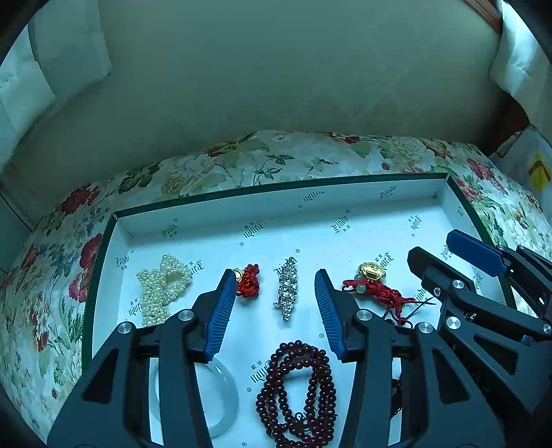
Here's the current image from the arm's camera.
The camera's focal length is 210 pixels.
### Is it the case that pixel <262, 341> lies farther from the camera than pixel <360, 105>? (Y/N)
N

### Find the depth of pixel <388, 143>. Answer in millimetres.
281

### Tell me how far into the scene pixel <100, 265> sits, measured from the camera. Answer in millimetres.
126

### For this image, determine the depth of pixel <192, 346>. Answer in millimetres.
62

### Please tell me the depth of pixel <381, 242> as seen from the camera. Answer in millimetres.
161

